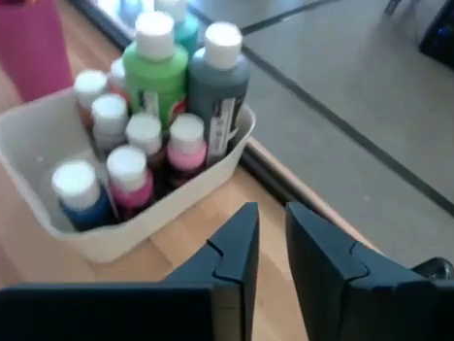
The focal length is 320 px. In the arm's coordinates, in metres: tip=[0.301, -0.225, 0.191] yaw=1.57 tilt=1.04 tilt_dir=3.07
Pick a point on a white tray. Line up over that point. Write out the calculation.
White tray: at (38, 138)
Going straight down, the gripper lands at: (231, 335)
Offset right in the image ≈ -0.190 m
Offset up in the image ≈ 0.147 m
Image right, in the arm's axes = (cos(yaw), sin(yaw)) = (cos(1.57), sin(1.57)) = (0.001, 1.000)
Image up, in the arm's axes = (-sin(yaw), cos(yaw)) = (-1.000, 0.001)
Move = offset right × image right + offset up × image up = -0.190 × (0.001, 1.000) + 0.147 × (-1.000, 0.001) = (-0.147, -0.190) m
New position = tip + move = (0.301, -0.225) + (-0.147, -0.190) = (0.154, -0.415) m
Distance to move = √((-0.147)² + (-0.190)²) = 0.240 m
Already lined up (within 0.02 m)? 0.240 ≥ 0.02, so no
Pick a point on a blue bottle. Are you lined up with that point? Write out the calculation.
Blue bottle: at (186, 32)
Going straight down, the gripper lands at: (231, 335)
Offset right in the image ≈ -0.058 m
Offset up in the image ≈ 0.205 m
Image right, in the arm's axes = (cos(yaw), sin(yaw)) = (cos(1.57), sin(1.57)) = (0.001, 1.000)
Image up, in the arm's axes = (-sin(yaw), cos(yaw)) = (-1.000, 0.001)
Move = offset right × image right + offset up × image up = -0.058 × (0.001, 1.000) + 0.205 × (-1.000, 0.001) = (-0.205, -0.058) m
New position = tip + move = (0.301, -0.225) + (-0.205, -0.058) = (0.096, -0.283) m
Distance to move = √((-0.205)² + (-0.058)²) = 0.213 m
Lined up (within 0.02 m)? 0.213 ≥ 0.02, so no
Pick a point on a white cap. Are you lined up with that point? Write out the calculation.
White cap: at (223, 35)
Going straight down, the gripper lands at: (231, 335)
Offset right in the image ≈ -0.025 m
Offset up in the image ≈ 0.162 m
Image right, in the arm's axes = (cos(yaw), sin(yaw)) = (cos(1.57), sin(1.57)) = (0.001, 1.000)
Image up, in the arm's axes = (-sin(yaw), cos(yaw)) = (-1.000, 0.001)
Move = offset right × image right + offset up × image up = -0.025 × (0.001, 1.000) + 0.162 × (-1.000, 0.001) = (-0.162, -0.025) m
New position = tip + move = (0.301, -0.225) + (-0.162, -0.025) = (0.139, -0.250) m
Distance to move = √((-0.162)² + (-0.025)²) = 0.164 m
Lined up (within 0.02 m)? 0.164 ≥ 0.02, so no
